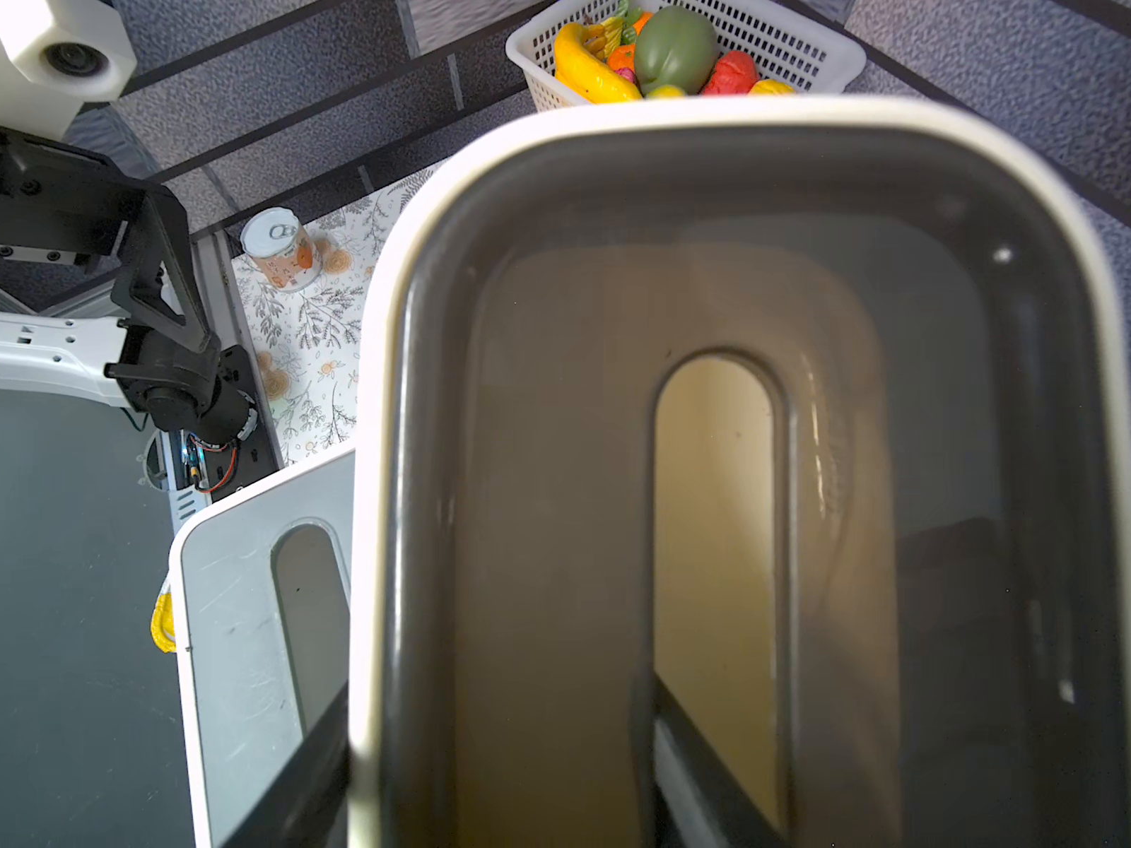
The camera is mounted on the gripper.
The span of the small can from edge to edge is 70 mm.
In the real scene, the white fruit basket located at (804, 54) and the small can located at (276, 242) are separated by 658 mm, point to point.
